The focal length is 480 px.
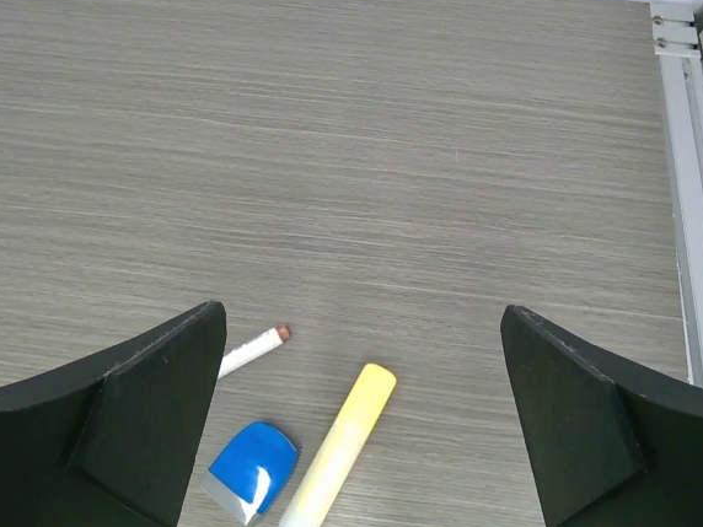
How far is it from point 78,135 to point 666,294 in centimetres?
48.7

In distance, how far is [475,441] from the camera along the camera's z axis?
31.6 centimetres

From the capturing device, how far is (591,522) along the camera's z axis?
88mm

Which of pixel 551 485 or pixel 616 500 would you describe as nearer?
pixel 616 500

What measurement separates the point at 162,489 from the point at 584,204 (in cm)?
36.5

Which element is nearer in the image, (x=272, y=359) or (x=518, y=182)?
(x=272, y=359)

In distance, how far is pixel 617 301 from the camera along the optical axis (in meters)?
0.35

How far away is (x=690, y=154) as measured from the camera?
41.8 cm

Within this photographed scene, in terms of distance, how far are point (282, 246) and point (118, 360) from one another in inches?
10.73

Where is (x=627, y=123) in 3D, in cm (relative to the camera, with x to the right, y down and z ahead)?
(23.9, -12.1, 40.3)

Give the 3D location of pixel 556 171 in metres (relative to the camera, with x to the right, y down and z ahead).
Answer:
(0.168, -0.076, 0.387)

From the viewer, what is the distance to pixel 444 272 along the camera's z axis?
358 mm

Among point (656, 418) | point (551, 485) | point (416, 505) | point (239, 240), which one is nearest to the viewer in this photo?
point (656, 418)

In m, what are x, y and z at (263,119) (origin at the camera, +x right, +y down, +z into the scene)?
(-0.074, -0.122, 0.410)

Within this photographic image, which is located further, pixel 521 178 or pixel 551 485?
pixel 521 178

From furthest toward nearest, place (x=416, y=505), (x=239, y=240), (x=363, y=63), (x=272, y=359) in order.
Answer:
1. (x=363, y=63)
2. (x=239, y=240)
3. (x=272, y=359)
4. (x=416, y=505)

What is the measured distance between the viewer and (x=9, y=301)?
358mm

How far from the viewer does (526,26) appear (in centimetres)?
44.3

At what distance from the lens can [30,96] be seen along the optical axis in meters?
0.42

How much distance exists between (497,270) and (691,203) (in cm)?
19.7

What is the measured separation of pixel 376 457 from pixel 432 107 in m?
0.28

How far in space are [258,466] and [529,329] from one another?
0.742 ft

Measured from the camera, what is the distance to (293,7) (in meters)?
0.46
